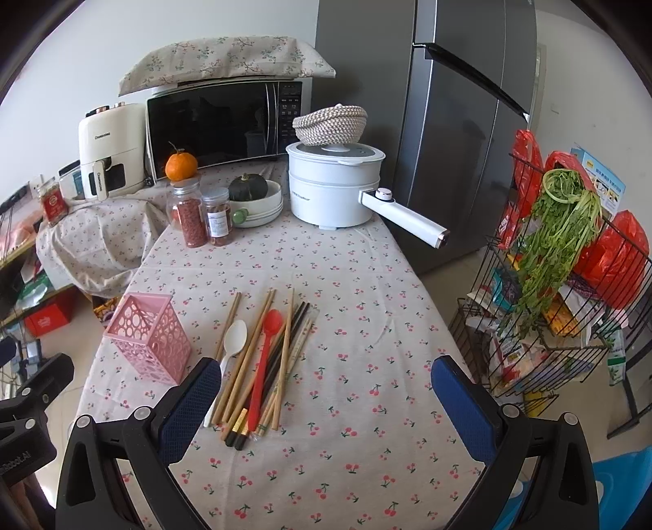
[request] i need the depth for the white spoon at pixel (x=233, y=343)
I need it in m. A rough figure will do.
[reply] 0.32 metres
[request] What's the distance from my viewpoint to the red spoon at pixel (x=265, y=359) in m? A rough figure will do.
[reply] 0.31 metres
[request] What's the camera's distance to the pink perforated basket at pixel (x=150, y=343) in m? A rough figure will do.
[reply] 0.21 metres
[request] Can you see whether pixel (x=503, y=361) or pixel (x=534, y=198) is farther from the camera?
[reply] pixel (x=503, y=361)
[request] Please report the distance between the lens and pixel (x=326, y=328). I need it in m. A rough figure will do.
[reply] 0.37 metres
